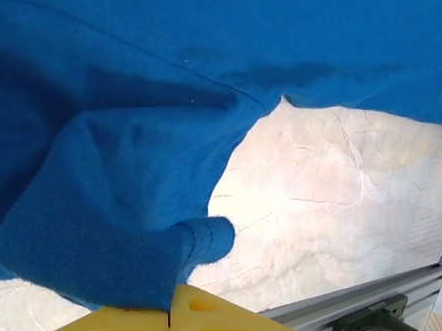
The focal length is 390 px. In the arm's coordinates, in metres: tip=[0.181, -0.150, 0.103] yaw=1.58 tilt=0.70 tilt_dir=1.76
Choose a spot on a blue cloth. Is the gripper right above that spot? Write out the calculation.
Blue cloth: pixel (102, 248)
Going straight down, the gripper lands at: (28, 194)
Gap right in the image ≈ -0.012 m, ignoring height (the point only appears right of the landing spot because of the viewpoint)
Gap up in the image ≈ 0.017 m, ignoring height (the point only appears below the landing spot because of the viewpoint)
Image right, in the arm's axes = (cos(yaw), sin(yaw)) = (cos(1.58), sin(1.58)) = (-0.009, 1.000)
Image up, in the arm's axes = (-sin(yaw), cos(yaw)) = (-1.000, -0.009)
Move = gap right · image right + gap up · image up = -0.012 · (-0.009, 1.000) + 0.017 · (-1.000, -0.009) = (-0.017, -0.012) m
Target = tip + move = (0.181, -0.150) + (-0.017, -0.012) = (0.164, -0.162) m
Distance to move = √((-0.017)² + (-0.012)²) = 0.021 m
Lined up (within 0.02 m)? 0.021 ≥ 0.02, so no
